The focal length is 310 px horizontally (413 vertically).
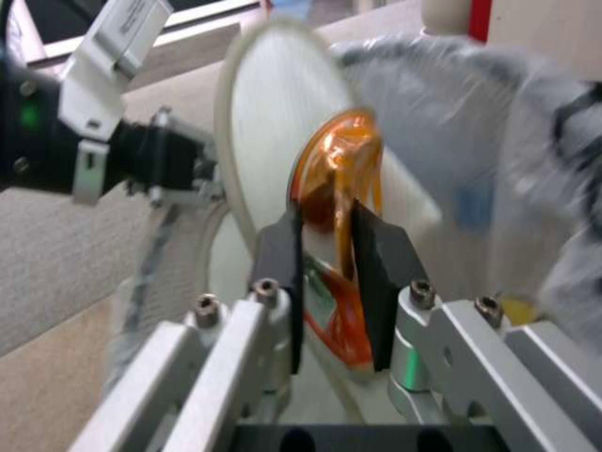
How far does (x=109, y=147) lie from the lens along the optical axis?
6.39 inches

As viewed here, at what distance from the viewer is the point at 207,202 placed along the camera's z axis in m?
0.201

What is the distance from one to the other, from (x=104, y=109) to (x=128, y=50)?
0.102 feet

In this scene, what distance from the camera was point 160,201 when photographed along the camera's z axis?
17.4 cm

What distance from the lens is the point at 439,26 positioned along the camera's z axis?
1423 millimetres

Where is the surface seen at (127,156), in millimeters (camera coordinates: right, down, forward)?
(-98, -29, 169)

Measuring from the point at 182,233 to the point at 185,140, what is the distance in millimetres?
46

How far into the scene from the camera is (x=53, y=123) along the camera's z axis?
0.483 feet

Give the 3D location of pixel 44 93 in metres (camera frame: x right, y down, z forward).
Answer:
(-0.125, -0.048, 0.145)

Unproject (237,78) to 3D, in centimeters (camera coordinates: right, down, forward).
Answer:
(-3.7, -6.2, 17.0)

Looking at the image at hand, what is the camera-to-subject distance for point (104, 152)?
0.517ft

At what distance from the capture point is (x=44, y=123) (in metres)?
0.146

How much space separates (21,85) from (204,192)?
0.094 meters

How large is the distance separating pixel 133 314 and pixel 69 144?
0.246 feet

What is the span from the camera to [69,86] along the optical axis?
15.0 centimetres

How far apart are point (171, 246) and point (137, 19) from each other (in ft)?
0.333

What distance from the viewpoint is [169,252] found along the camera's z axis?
194 millimetres

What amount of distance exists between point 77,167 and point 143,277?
0.057 metres
